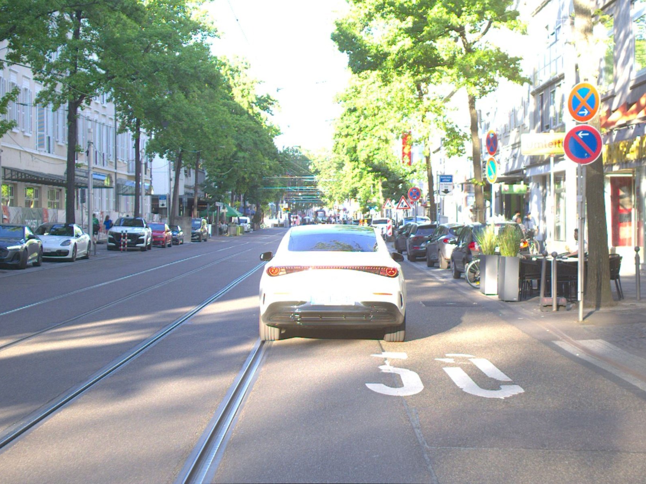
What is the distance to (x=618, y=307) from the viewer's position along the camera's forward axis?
22.2m

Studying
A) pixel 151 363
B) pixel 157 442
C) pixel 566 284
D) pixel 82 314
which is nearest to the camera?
pixel 157 442

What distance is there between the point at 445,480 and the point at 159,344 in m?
9.27

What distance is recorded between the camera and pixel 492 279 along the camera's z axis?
31.1 meters

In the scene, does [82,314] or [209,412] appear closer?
[209,412]

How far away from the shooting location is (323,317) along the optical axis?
16.0 m

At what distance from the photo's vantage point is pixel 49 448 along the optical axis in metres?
9.36

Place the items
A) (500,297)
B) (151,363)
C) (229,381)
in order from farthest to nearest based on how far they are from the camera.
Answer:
(500,297) → (151,363) → (229,381)

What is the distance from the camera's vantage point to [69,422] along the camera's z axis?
10570mm

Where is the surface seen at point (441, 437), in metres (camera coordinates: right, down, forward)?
(0.83, 1.36, 9.69)

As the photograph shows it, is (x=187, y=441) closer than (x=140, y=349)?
Yes

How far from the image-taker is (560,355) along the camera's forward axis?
15.7 metres

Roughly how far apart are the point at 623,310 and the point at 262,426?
40.2 feet

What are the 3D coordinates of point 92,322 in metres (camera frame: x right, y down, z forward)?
(-3.39, 1.18, 20.32)

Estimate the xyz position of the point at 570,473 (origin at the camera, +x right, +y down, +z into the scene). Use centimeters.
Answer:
(152, 141, 848)

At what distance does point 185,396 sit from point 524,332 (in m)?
7.84

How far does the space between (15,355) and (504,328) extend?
23.2 feet

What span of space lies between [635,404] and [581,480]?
356 cm

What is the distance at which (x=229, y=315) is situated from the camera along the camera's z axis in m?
21.4

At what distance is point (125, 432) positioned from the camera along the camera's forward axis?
10.0 metres

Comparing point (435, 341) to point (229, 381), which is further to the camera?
point (435, 341)

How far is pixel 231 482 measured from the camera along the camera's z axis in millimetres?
8097

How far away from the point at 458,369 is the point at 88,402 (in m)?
4.14
